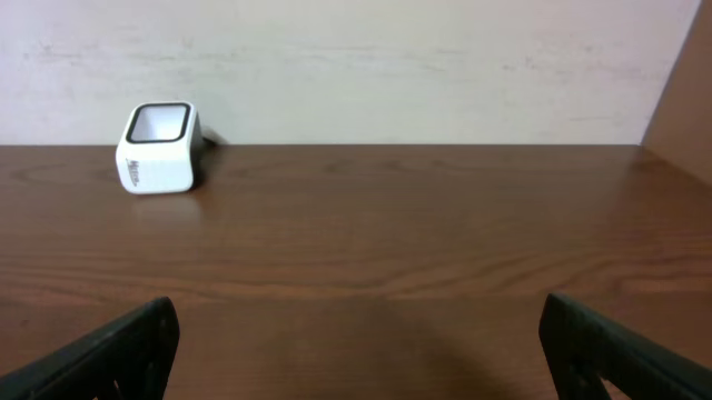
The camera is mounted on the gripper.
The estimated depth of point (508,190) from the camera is 48.4 cm.
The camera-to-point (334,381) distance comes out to 25.0 cm.
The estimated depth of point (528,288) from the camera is 32.8 cm.
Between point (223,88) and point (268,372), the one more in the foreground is point (268,372).
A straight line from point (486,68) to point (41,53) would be 65.9 cm long.
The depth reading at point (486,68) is 55.3 cm.
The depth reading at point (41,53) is 52.0 cm.
